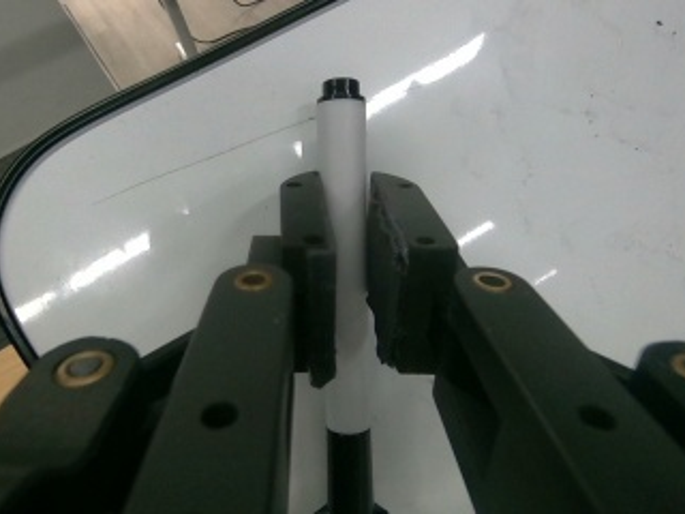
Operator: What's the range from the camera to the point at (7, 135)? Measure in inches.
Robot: 50.7
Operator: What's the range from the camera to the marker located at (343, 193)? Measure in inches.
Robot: 4.0
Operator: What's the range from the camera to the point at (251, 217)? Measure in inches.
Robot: 4.1
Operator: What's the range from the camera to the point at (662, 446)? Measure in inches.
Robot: 2.0
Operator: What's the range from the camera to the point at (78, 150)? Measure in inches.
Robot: 3.7
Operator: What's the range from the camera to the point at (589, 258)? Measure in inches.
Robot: 5.1
